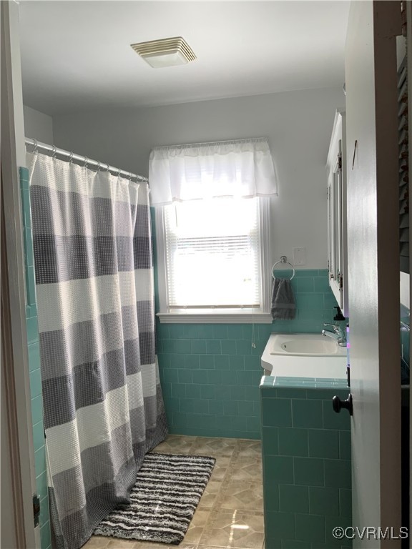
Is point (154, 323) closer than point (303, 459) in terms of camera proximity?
No

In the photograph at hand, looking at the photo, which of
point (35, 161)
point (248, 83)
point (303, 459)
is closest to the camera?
point (303, 459)

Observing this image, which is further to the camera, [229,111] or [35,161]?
[229,111]

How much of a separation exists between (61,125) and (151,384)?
2.30 m

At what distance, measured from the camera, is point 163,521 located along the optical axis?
2.47 metres

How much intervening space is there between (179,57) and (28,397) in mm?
2149

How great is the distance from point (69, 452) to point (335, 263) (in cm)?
172

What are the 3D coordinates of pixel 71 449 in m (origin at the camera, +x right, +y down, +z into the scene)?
(-0.71, 0.92, 2.28)

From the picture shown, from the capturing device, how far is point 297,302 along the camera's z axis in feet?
11.0

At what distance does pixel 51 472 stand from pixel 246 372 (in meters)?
1.71

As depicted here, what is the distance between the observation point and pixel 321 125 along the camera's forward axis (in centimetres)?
323

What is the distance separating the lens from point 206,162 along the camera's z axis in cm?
339

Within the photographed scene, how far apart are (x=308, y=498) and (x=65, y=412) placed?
126cm

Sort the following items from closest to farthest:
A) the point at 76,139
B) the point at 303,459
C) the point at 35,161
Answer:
the point at 303,459 < the point at 35,161 < the point at 76,139

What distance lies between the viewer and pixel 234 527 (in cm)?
240

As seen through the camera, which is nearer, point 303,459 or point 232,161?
point 303,459

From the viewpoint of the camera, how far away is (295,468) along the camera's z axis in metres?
1.82

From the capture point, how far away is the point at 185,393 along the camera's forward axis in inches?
142

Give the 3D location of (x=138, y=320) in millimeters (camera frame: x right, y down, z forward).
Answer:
(-518, 354, 3316)

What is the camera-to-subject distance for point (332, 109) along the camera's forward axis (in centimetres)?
322

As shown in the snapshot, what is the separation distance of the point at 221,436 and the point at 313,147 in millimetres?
2401

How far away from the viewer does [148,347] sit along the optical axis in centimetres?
337

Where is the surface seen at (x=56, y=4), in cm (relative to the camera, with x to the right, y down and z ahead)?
(-67, -121, 194)
